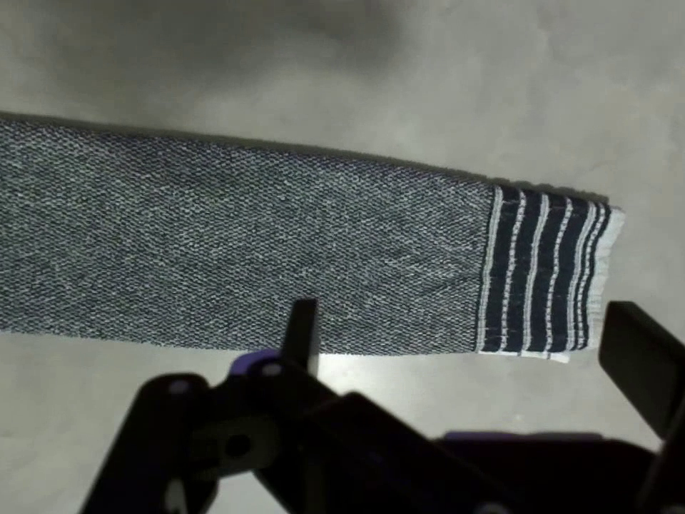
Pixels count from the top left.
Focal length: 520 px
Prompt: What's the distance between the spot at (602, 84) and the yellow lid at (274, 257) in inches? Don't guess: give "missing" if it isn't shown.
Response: missing

Prompt: Please report the distance between the lens and the towel at (194, 242). (Unit: inches)
Don't guess: give "missing" if it isn't shown.
Response: 14.9 inches.

